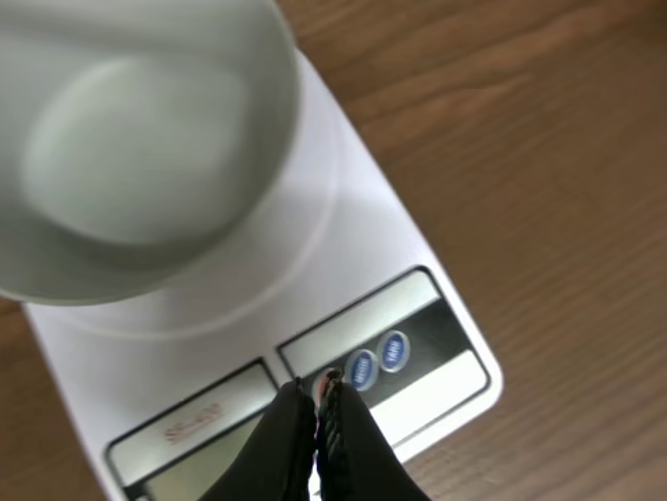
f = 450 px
camera range to the scale at (373, 237) (centimeters): 18.3
the scale at (373, 237) / the point at (178, 432) distance (centimeters): 10.5
the point at (488, 294) → the bowl at (135, 153) length (centimeters): 15.8
the point at (193, 195) or the point at (407, 28) in front: point at (193, 195)
Distance (the point at (407, 28), the point at (91, 358)) (centimeters): 21.2
range to the bowl at (135, 153) (centimeters): 17.0
depth to the point at (178, 432) (centimeters): 16.6
depth at the point at (506, 397) (centimeters): 19.2
